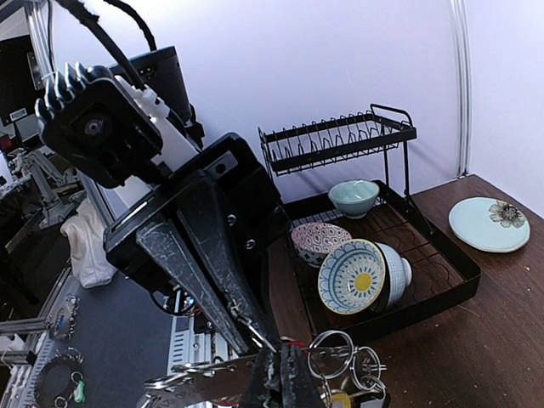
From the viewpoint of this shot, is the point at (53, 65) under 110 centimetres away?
Yes.
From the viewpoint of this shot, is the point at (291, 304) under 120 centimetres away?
Yes.
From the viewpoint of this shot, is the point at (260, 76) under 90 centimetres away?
Yes.
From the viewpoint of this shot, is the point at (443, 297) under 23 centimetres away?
No.
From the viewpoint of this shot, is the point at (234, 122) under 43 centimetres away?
No.
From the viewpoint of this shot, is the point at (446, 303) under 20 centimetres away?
No.
